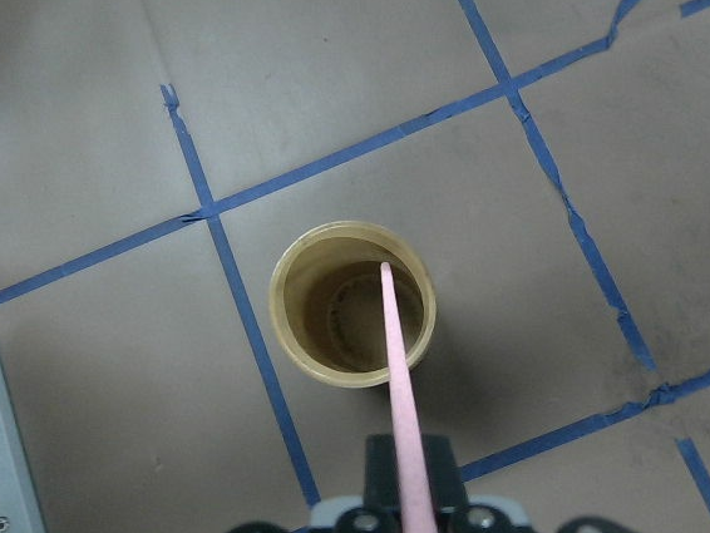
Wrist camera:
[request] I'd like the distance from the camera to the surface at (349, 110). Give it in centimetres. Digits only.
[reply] 43.8
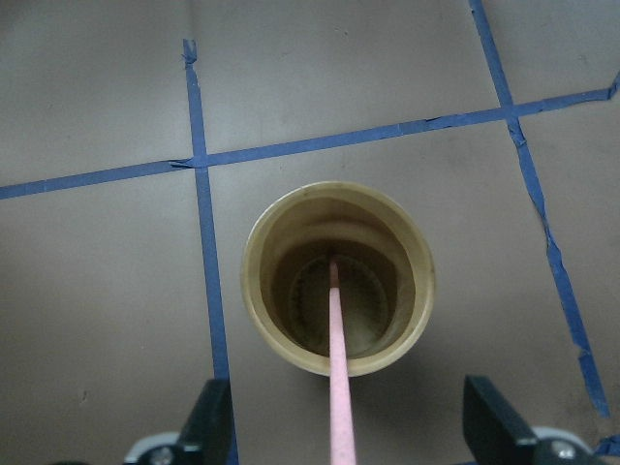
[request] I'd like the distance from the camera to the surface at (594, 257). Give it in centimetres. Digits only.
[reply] 31.0
